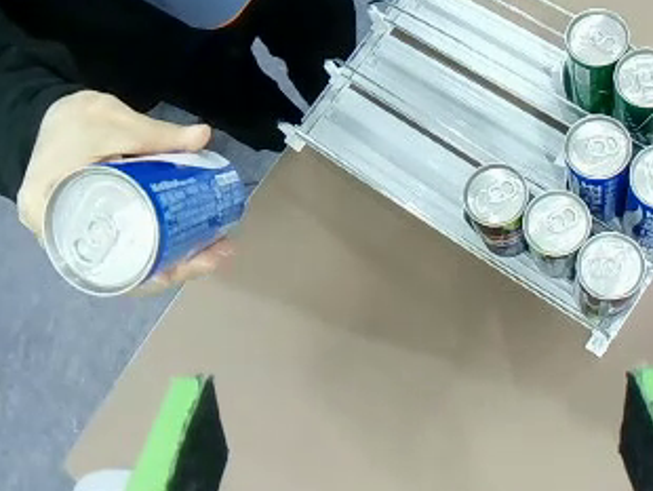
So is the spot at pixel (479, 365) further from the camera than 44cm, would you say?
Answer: Yep.
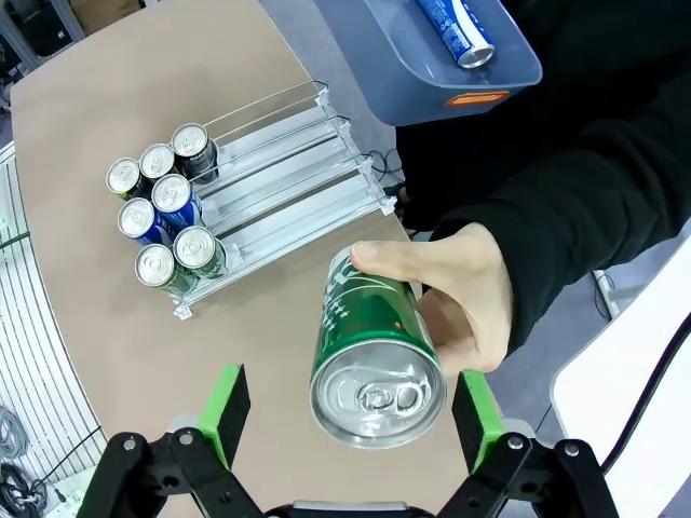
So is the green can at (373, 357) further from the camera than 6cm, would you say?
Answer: Yep.
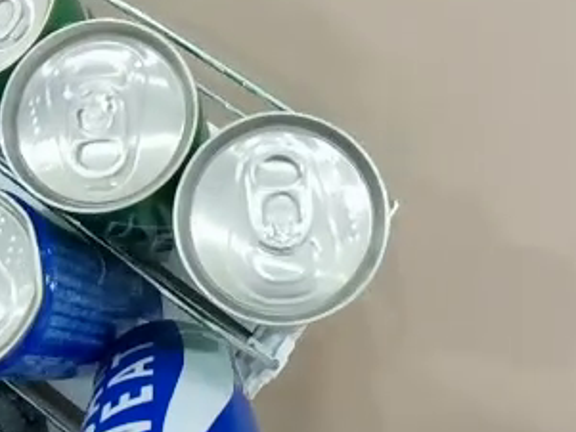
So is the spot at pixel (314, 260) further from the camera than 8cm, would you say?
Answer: Yep.
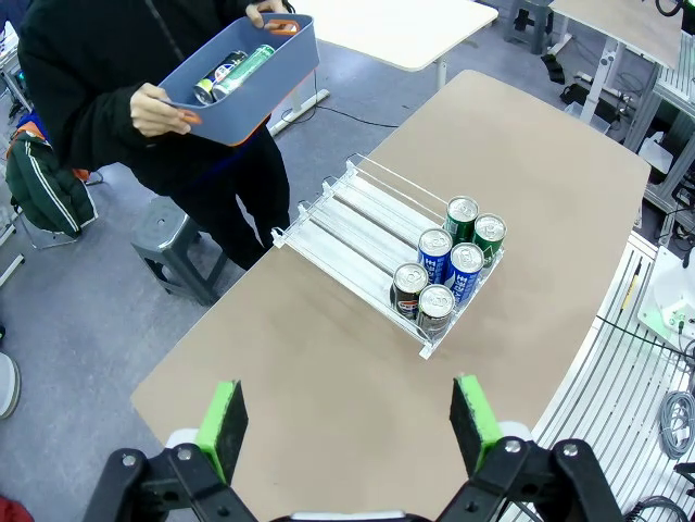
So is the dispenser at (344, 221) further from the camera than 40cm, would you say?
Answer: Yep.
